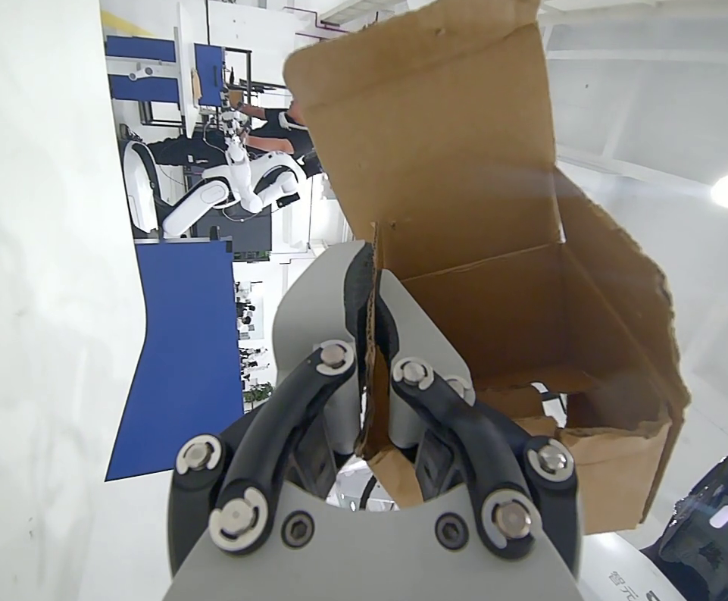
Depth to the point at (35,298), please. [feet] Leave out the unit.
0.8
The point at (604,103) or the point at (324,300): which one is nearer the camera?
point at (324,300)
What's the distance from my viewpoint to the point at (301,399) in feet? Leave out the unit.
0.3
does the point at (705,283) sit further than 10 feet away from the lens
yep
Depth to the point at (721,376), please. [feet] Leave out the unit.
13.0
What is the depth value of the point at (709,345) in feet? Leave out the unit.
13.3
